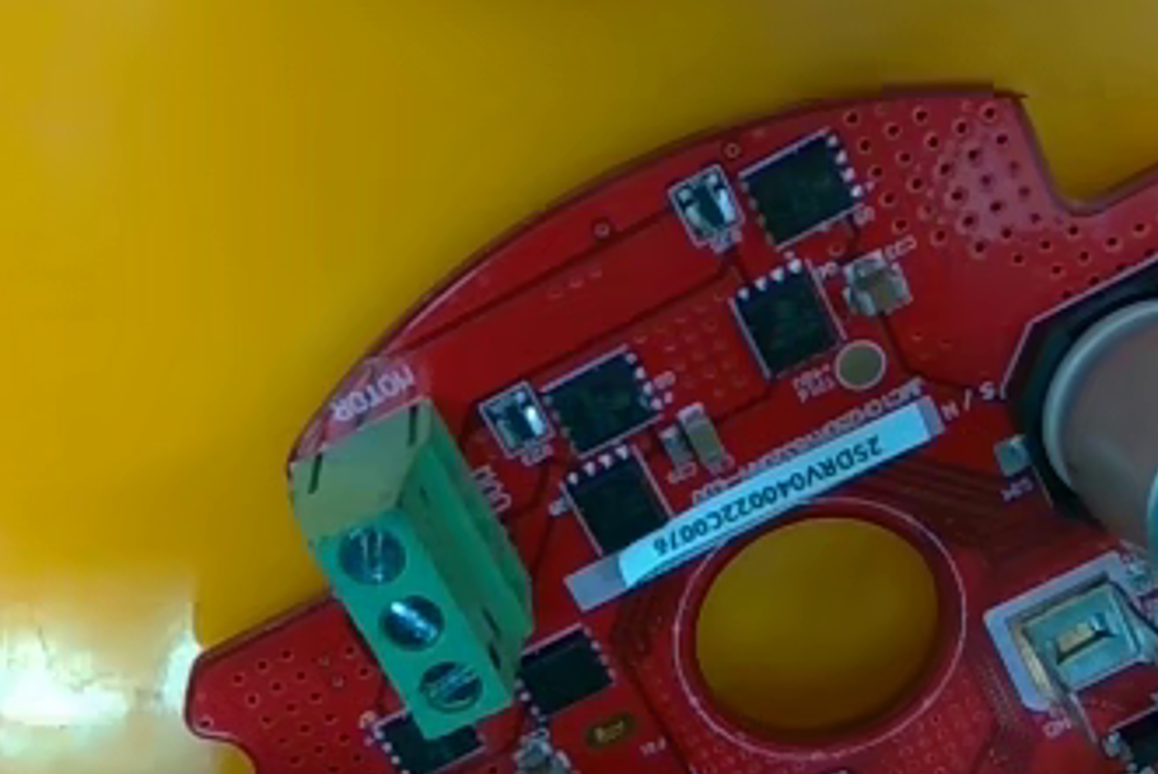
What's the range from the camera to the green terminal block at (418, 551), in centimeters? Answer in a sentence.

The depth of the green terminal block at (418, 551) is 8.6 cm.

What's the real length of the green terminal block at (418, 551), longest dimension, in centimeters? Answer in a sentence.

The maximum extent of the green terminal block at (418, 551) is roughly 2.0 cm.

